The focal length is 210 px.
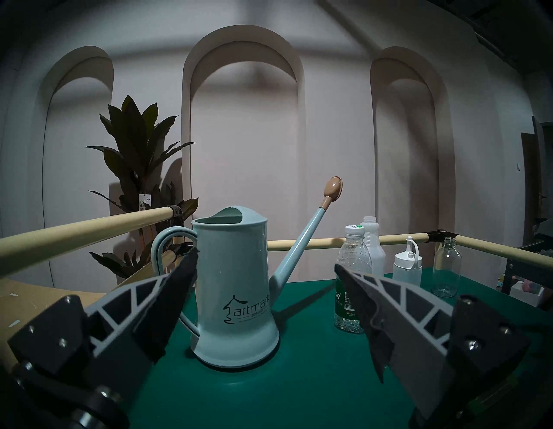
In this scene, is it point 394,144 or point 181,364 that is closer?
point 181,364

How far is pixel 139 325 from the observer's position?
0.063 meters

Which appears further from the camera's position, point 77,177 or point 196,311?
point 77,177

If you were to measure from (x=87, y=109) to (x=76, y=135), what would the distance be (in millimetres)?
217

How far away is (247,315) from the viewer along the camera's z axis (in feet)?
0.909

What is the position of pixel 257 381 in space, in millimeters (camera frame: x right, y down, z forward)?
(-19, 220, 249)

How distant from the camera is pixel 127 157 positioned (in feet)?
3.211

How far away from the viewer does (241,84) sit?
1.468 metres

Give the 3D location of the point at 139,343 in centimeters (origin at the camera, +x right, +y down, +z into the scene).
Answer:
(-4.4, 4.4, 6.2)

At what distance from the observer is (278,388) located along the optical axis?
236 millimetres

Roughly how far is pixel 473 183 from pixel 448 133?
486 millimetres

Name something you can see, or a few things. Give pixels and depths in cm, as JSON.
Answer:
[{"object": "pale-blue watering can", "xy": [233, 288], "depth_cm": 27.0}]

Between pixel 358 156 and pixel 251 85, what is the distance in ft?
3.035

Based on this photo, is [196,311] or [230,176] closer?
[196,311]

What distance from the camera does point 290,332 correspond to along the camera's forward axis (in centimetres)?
35.6

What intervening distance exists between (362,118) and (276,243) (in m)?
1.285

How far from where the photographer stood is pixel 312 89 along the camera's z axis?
1.342 metres

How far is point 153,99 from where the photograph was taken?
122.4 cm
